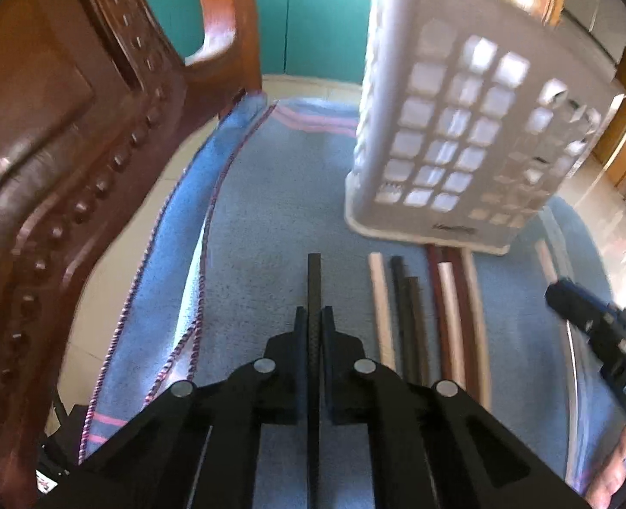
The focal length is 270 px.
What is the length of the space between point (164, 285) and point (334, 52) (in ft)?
4.457

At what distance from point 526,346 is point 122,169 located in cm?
25.2

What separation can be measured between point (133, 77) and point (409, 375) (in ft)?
0.652

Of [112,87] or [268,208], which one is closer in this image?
[112,87]

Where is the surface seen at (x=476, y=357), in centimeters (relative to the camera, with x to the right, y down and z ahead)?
(9.3, 5.9, 12.2)

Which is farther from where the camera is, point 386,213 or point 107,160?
point 386,213

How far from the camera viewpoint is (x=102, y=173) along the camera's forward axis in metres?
0.084

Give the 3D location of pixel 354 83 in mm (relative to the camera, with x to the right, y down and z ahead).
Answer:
(217, -894, 1169)

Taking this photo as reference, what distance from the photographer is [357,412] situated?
6.6cm

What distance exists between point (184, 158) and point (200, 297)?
3.006ft

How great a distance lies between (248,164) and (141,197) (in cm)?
8.9

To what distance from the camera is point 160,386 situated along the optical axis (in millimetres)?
102

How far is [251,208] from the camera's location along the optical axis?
6.32 inches

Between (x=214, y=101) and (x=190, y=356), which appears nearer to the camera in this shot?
(x=190, y=356)

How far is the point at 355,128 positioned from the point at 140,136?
0.188 m

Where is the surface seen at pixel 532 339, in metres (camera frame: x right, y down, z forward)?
(0.149, 0.059, 0.127)

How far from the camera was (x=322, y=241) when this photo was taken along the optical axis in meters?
0.155

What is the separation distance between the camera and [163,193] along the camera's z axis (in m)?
0.766

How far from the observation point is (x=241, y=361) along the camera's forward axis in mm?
114

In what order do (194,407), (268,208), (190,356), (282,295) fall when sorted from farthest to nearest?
1. (268,208)
2. (282,295)
3. (190,356)
4. (194,407)

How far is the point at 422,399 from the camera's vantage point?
68mm

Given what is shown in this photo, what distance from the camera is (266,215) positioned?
6.28 inches

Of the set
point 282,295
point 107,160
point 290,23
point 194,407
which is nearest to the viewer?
point 194,407
